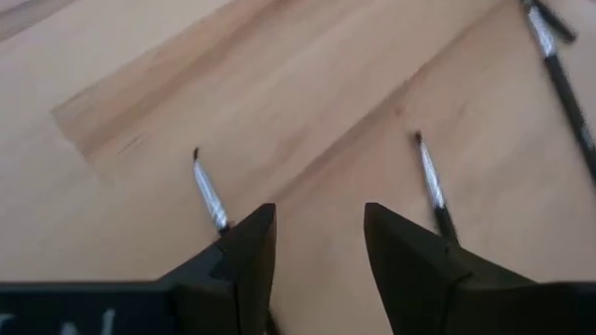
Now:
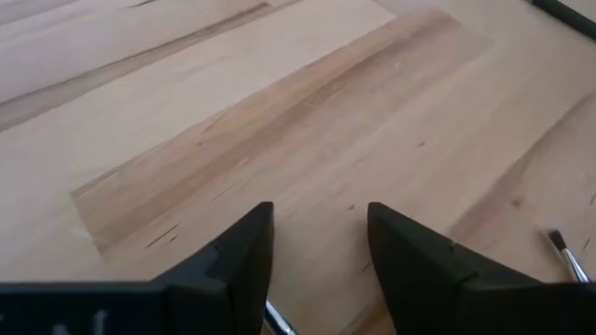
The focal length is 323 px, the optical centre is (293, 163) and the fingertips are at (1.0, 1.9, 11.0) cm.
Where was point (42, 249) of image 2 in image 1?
[37, 155]
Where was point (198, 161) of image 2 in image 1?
[152, 84]
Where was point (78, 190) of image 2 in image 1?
[56, 108]
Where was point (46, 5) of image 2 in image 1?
out of view
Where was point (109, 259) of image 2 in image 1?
[92, 162]
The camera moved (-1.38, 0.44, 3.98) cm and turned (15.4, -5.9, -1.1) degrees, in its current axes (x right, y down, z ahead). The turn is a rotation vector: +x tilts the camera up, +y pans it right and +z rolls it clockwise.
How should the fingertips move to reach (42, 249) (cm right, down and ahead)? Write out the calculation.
In image 1: (37, 155)
Lens distortion: small
With the camera's turn undone = (37, 155) rotated by (-15.4, 5.9, 1.1) degrees = (81, 236)
Disparity in x = 81 - 42 = 39 px
Pixels from centre = 81 - 293 = -212 px
Depth = (focal length * move right - pixels from centre * move ahead) / disparity = (323 * (-1.38) - (-212) * 3.98) / 39 = (-445.74 - (-843.76)) / 39 = 398.02 / 39 = 10.2 cm
Right of the camera ≈ -8.1 cm
Down from the camera ≈ 2.7 cm
Offset = (right, down, depth) - fingertips = (-8.1, 2.7, 10.2) - (1.0, 1.9, 11.0) = (-9.1, 0.8, -0.8) cm
If I closed now, would that point be between the fingertips? no
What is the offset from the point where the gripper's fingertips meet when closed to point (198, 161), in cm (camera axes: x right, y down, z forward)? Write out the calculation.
In image 1: (152, 84)
Lens distortion: small, but the parallax is too slight for a reliable depth
Depth ≈ 12.3 cm
Right of the camera = (x - centre x) * depth / focal length = (198 - 293) * 12.3 / 323 = -3.6 cm
Down from the camera = (y - centre y) * depth / focal length = (161 - 163) * 12.3 / 323 = -0.1 cm
Offset = (right, down, depth) - fingertips = (-3.6, -0.1, 12.3) - (1.0, 1.9, 11.0) = (-4.6, -2.0, 1.3) cm
If I closed now, would that point be between the fingertips? no
